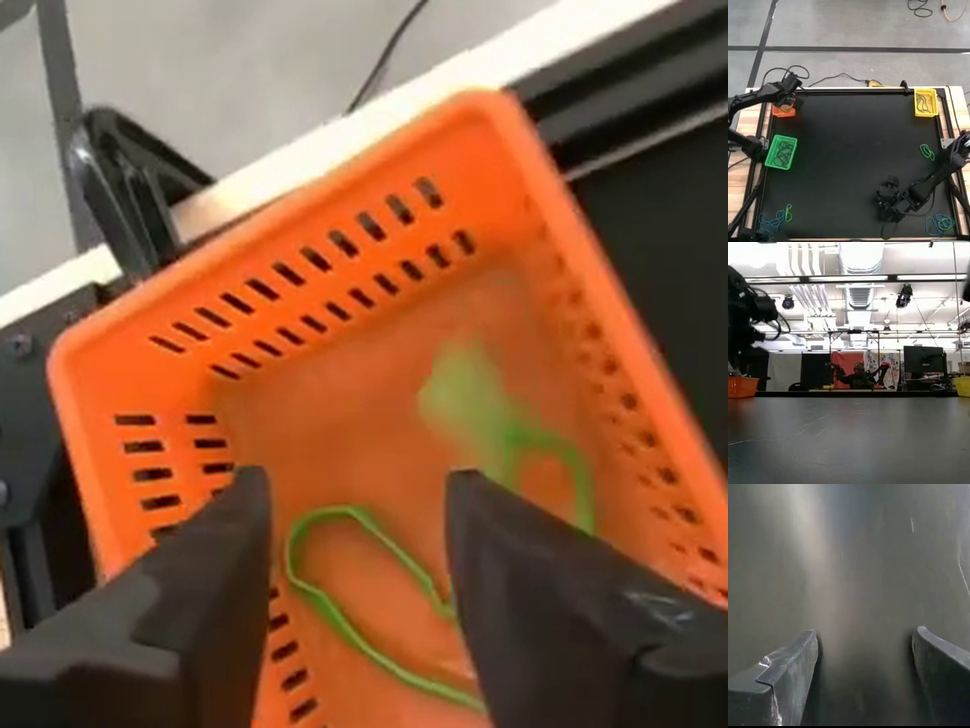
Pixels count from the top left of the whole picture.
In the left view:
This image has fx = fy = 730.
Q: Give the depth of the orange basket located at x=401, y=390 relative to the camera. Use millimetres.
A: 198 mm
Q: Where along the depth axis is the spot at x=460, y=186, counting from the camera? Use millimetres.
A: 164 mm
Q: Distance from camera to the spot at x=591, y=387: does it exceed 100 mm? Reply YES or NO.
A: YES
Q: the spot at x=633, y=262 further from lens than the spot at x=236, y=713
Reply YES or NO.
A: YES
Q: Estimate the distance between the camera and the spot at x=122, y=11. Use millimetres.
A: 1312 mm
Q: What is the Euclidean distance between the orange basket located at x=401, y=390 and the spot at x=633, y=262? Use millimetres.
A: 65 mm
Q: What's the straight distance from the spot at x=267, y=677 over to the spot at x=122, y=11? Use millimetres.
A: 1407 mm
